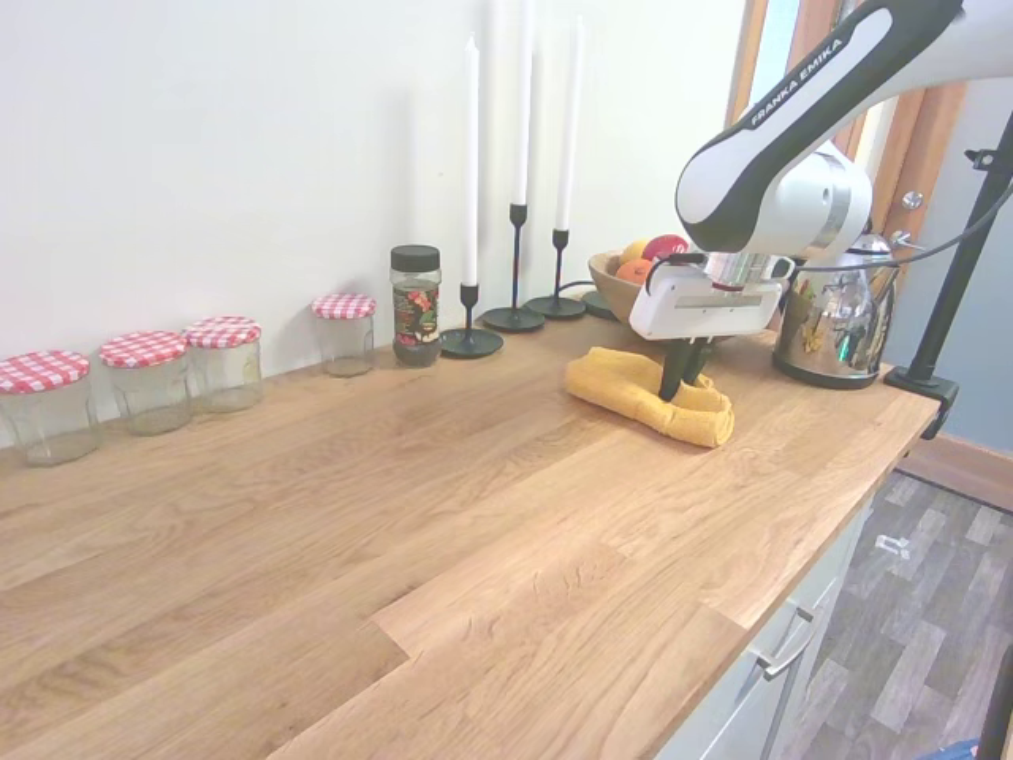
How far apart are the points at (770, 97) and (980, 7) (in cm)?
13.5
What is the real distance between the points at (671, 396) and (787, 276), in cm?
19.2
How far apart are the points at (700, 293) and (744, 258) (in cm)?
5.9
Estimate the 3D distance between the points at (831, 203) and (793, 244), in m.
0.044
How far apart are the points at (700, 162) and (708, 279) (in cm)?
16.9
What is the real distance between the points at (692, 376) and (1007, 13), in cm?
45.4
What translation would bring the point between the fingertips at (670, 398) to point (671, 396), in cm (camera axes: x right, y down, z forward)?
-0.2, -0.2, -1.6
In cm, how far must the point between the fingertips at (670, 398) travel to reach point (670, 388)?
2.2
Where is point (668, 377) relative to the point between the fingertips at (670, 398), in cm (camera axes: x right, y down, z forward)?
-0.7, -2.6, -1.9
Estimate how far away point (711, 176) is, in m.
0.522
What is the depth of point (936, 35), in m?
0.388
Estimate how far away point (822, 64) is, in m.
0.442
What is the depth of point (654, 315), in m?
0.666
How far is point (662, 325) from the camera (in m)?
0.680
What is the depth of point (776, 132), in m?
0.473
